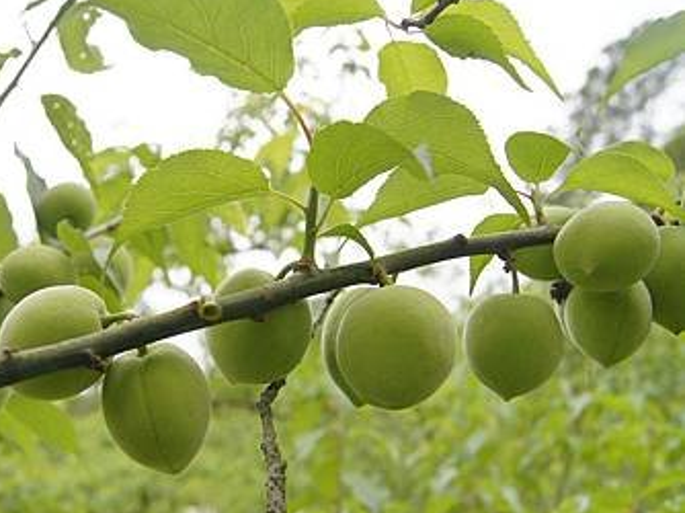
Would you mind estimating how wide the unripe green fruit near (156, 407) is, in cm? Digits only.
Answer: 3.4
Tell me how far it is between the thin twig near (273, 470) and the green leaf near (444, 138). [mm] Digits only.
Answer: 112
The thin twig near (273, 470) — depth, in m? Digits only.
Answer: 0.487
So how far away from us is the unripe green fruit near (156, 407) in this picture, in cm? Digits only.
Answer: 50.8
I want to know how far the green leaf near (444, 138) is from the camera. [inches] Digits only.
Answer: 19.2
